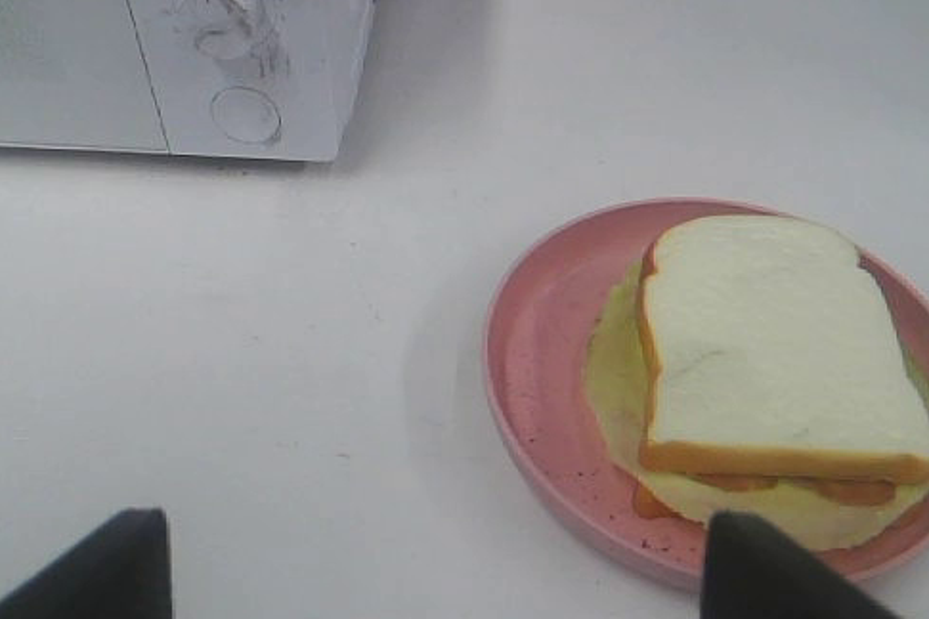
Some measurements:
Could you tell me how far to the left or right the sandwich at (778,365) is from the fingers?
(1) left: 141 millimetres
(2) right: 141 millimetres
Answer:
2
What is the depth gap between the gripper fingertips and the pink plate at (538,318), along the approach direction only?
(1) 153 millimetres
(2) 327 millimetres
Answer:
2
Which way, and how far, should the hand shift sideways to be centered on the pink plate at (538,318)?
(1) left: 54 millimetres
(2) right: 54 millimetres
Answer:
2
